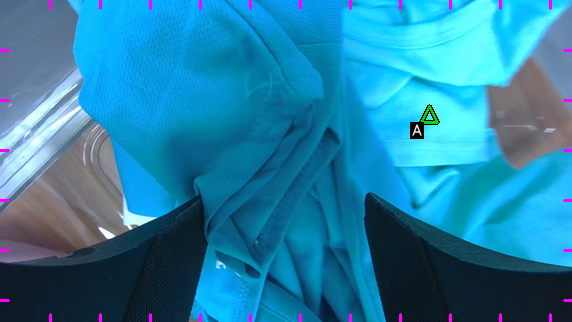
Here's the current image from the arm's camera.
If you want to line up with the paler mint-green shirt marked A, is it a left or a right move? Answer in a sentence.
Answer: Horizontally, the paler mint-green shirt marked A is offset from the gripper to the right.
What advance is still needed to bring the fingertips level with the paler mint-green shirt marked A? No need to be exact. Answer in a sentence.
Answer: The along-axis distance from the fingertips to the paler mint-green shirt marked A works out to 9 centimetres.
